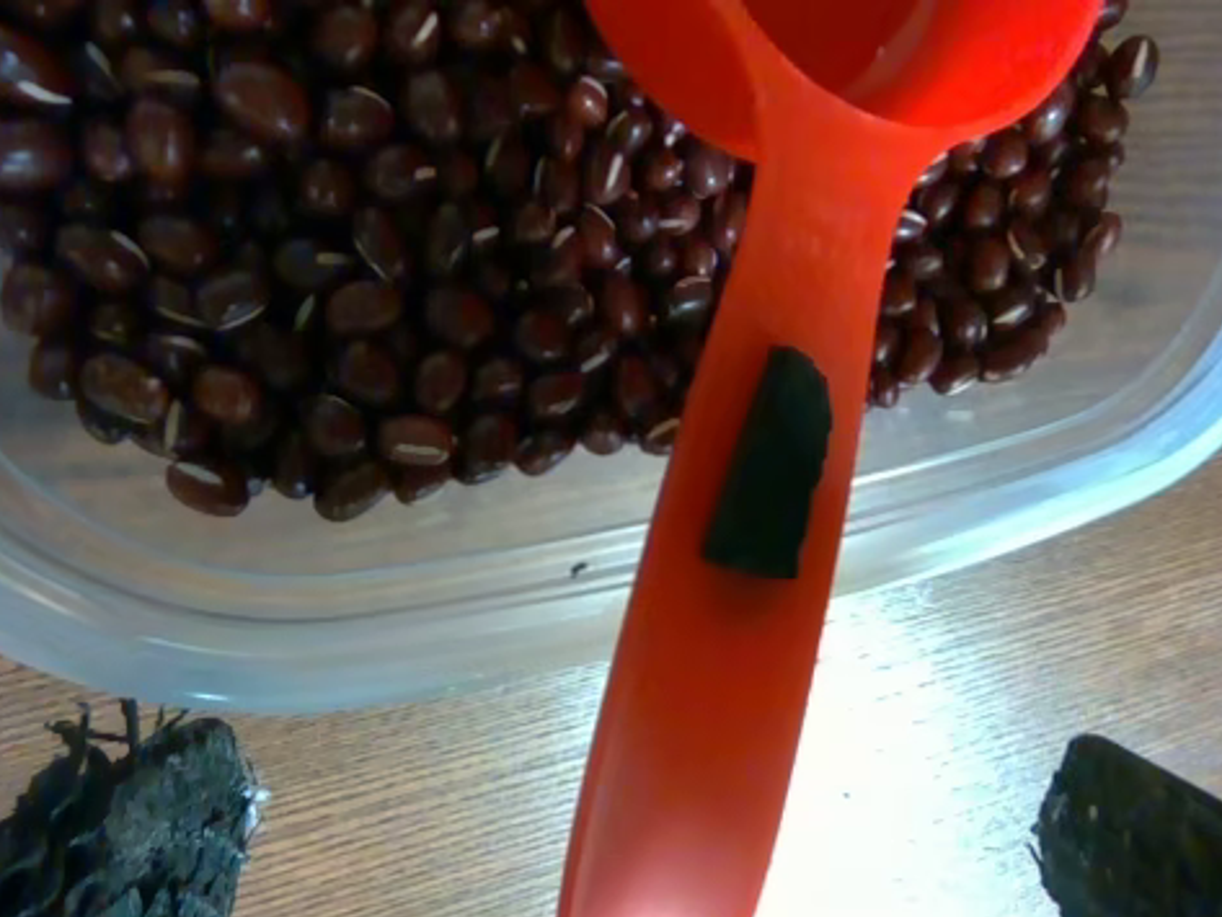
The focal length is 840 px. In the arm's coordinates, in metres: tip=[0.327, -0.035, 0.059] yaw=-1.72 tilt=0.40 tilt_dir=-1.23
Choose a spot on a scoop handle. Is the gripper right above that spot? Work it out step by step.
Scoop handle: pixel (691, 724)
Going straight down, the gripper lands at: (655, 771)
Gap right in the image ≈ -0.005 m, ignoring height (the point only appears right of the landing spot because of the viewpoint)
Gap up in the image ≈ 0.018 m
Image right, in the arm's axes = (cos(yaw), sin(yaw)) = (cos(-1.72), sin(-1.72)) = (-0.149, -0.989)
Image up, in the arm's axes = (-sin(yaw), cos(yaw)) = (0.989, -0.149)
Move = gap right × image right + gap up × image up = -0.005 × (-0.149, -0.989) + 0.018 × (0.989, -0.149) = (0.019, 0.002) m
Goal = tip + move = (0.327, -0.035) + (0.019, 0.002) = (0.346, -0.033) m
Distance to move = √(0.019² + 0.002²) = 0.019 m
Lined up (within 0.02 m)? 0.019 < 0.02, so yes
